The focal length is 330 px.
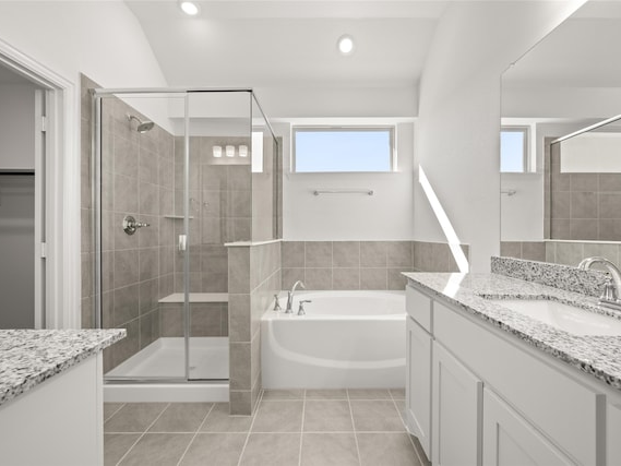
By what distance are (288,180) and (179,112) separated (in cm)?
125

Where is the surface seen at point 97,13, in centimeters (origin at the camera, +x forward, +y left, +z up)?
(229, 146, 151)

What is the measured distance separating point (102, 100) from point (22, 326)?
6.28ft

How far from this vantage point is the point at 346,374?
92.7 inches

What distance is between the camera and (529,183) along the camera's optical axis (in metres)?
1.60

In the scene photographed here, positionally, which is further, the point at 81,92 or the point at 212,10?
the point at 212,10

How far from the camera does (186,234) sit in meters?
2.38

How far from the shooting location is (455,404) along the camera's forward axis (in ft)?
3.86

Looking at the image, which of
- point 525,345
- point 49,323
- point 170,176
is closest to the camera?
point 525,345

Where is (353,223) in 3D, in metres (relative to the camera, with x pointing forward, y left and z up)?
(3.34, -0.43, 0.10)

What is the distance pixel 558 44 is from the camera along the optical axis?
4.67ft

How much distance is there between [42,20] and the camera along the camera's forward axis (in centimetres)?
182

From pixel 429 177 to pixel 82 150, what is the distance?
2.66 m

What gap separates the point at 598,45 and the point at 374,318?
1882mm

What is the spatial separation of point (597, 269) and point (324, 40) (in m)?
2.65

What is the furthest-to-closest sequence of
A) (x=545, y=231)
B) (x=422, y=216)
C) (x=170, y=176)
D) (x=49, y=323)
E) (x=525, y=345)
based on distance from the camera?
(x=422, y=216), (x=170, y=176), (x=49, y=323), (x=545, y=231), (x=525, y=345)

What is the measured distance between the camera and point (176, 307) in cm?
240

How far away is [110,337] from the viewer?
2.73ft

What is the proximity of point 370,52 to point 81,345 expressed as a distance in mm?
3069

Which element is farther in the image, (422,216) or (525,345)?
(422,216)

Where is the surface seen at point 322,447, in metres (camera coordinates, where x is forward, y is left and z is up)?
(1.72, -0.06, -1.12)

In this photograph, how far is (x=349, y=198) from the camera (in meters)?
3.34

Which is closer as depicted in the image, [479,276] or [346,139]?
[479,276]
